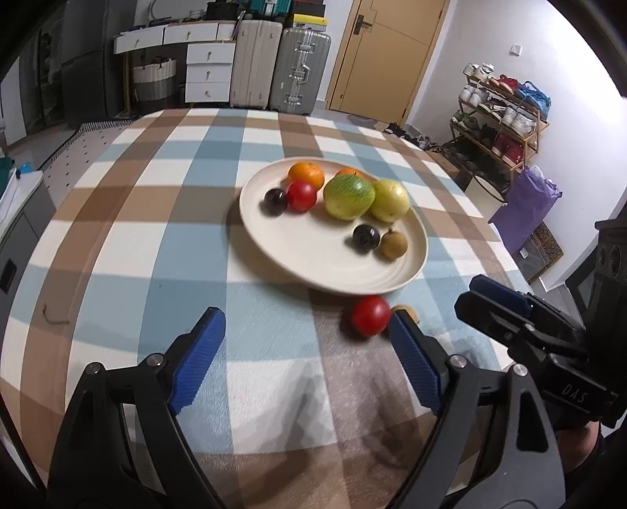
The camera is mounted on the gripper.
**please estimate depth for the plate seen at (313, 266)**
Approx. 20.3 cm.

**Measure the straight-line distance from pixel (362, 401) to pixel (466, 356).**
Approx. 12.0 cm.

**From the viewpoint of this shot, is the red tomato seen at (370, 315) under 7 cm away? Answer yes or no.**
No.

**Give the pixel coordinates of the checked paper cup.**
I'd need a view that shows the checked paper cup, and this one doesn't.

